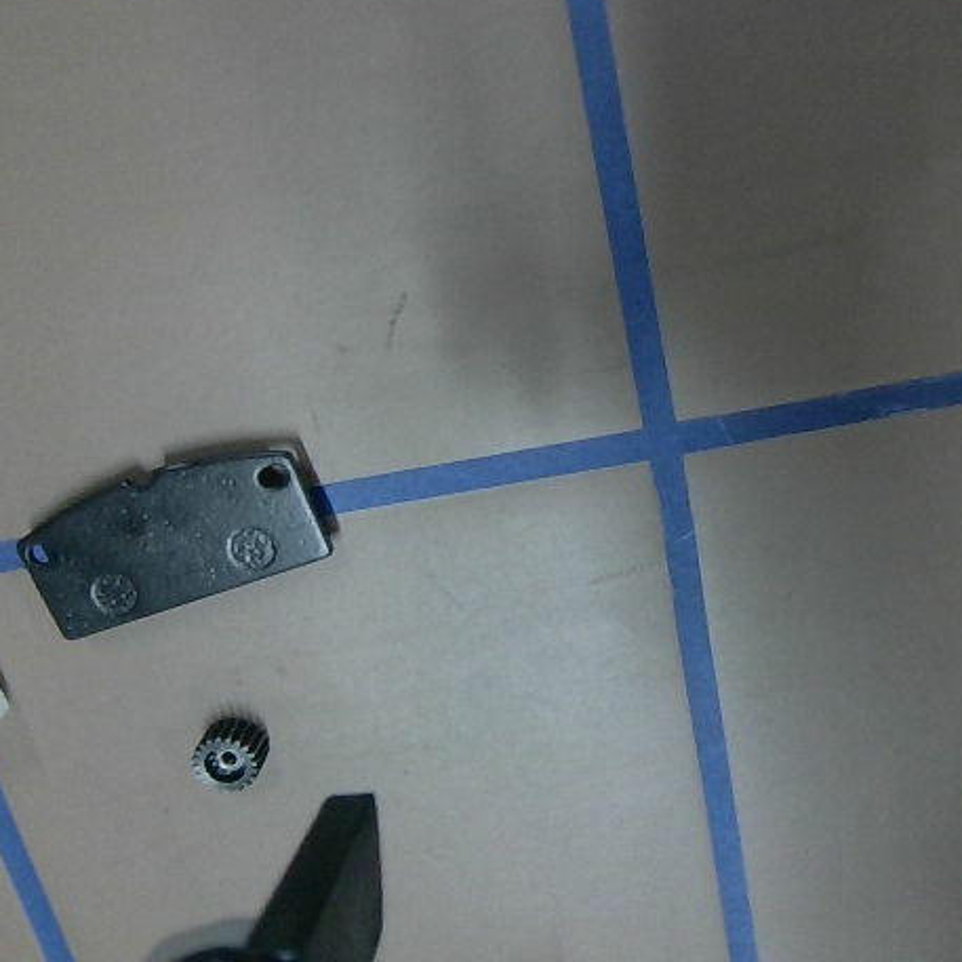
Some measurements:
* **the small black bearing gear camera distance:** 31.3 cm
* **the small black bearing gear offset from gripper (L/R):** 13.0 cm to the left
